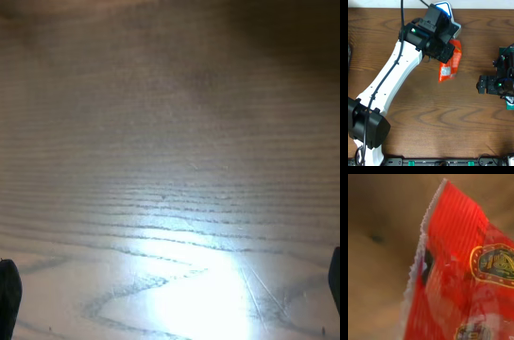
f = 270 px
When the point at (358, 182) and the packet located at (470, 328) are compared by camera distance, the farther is the point at (358, 182).
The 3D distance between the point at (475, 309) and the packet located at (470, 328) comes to 6 mm.
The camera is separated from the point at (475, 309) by 78 mm.
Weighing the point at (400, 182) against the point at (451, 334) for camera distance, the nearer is the point at (451, 334).
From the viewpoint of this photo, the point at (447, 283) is 83 mm away.
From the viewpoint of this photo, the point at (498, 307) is 77 mm away.
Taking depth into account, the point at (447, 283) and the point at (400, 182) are 247 mm apart.
